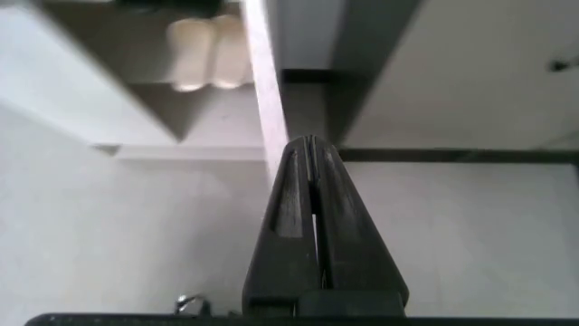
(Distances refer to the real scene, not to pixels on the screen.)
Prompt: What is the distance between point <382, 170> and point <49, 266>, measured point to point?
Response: 114.8 centimetres

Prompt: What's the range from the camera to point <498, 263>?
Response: It's 90.7 centimetres away.

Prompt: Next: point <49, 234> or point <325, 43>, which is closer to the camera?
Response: It looks like point <325, 43> is nearer.

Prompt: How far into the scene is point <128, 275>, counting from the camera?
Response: I'd say 95.0 centimetres.

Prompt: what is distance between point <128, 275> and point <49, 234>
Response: Around 31.9 centimetres, point to point.

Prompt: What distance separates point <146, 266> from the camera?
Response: The depth is 95.4 centimetres.

